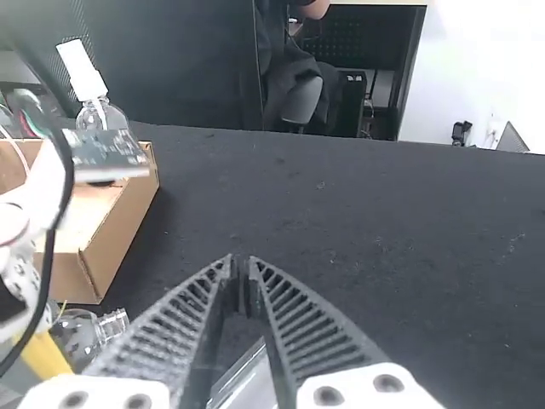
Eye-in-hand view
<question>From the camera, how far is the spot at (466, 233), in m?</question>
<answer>0.310 m</answer>
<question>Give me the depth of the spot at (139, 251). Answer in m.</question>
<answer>0.303 m</answer>
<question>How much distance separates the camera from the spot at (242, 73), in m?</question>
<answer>0.577 m</answer>
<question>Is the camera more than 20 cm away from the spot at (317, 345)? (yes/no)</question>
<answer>no</answer>
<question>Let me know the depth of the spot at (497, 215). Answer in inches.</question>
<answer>12.8 in</answer>
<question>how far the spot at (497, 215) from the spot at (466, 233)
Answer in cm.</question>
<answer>4.0 cm</answer>
